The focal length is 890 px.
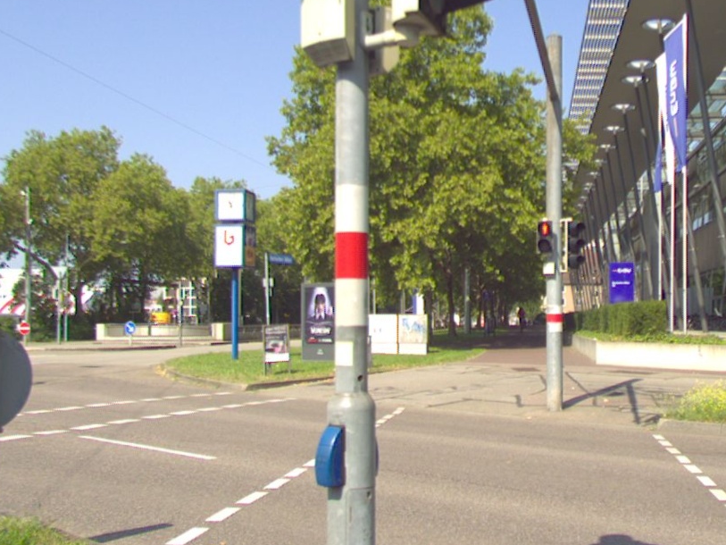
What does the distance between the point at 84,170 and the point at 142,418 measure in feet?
214

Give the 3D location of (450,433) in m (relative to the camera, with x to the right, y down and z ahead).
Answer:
(1.26, 2.22, 12.50)

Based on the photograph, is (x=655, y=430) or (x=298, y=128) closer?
(x=655, y=430)

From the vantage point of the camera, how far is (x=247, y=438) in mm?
12022

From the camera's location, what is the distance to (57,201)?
74548mm

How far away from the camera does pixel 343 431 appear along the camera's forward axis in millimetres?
12918

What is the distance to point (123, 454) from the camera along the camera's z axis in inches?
415

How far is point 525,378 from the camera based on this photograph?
21.9 metres

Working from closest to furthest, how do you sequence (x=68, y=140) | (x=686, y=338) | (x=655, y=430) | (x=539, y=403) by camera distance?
(x=655, y=430), (x=539, y=403), (x=686, y=338), (x=68, y=140)

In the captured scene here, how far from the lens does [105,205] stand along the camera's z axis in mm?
73002

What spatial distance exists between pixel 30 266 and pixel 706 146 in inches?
2267

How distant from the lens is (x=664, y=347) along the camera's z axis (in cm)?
2429

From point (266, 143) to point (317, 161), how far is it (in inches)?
257

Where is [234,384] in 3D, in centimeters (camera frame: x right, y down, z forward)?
(-290, 252, 2088)

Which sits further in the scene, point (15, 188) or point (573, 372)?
point (15, 188)

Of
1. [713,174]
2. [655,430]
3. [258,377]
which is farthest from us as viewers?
[713,174]

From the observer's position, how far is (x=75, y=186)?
247ft

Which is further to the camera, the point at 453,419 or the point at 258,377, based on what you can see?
the point at 258,377

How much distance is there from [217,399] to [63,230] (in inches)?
2705

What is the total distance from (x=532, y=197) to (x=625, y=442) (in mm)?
31237

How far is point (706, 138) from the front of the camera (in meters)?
40.3

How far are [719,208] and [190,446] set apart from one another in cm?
3451

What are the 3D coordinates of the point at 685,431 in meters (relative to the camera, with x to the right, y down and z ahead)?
(4.58, 2.18, 12.14)
